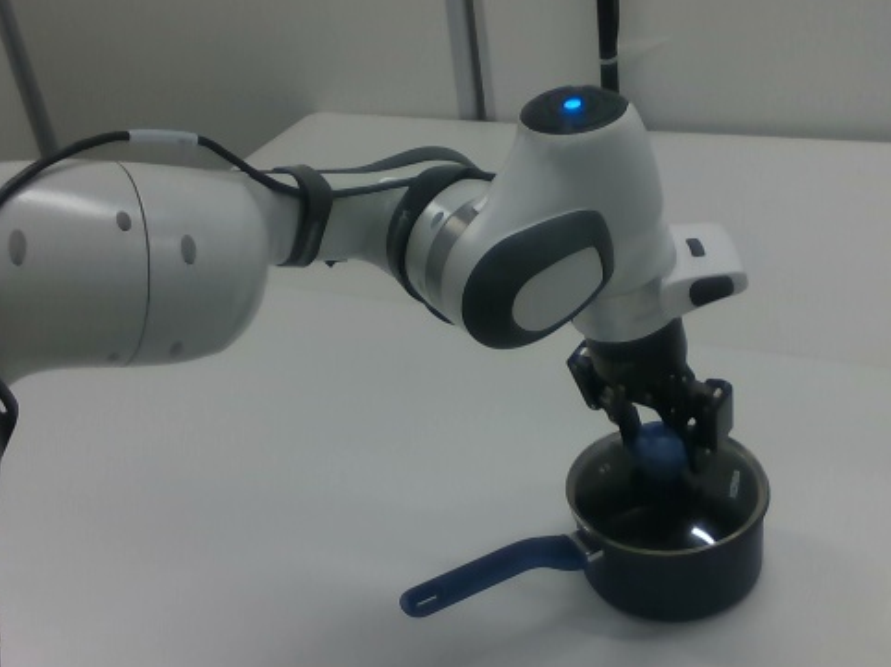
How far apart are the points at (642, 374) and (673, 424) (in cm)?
6.9
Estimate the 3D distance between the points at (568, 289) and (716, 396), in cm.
19.4
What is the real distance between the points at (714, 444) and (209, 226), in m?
0.465
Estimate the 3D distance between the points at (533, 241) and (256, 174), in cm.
17.7
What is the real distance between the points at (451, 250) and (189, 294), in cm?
19.9
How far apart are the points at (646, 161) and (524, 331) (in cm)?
13.6
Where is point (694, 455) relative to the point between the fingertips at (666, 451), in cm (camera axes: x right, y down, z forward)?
1.4, 0.0, -4.3
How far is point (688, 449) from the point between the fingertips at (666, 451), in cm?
4.8
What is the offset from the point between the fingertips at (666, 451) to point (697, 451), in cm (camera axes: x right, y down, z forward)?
1.7, -0.3, -4.5
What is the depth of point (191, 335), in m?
0.589
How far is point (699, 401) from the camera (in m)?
0.863
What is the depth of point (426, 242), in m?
0.736
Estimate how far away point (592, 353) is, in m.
0.855
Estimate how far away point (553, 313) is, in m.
0.725
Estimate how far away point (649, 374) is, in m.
0.839
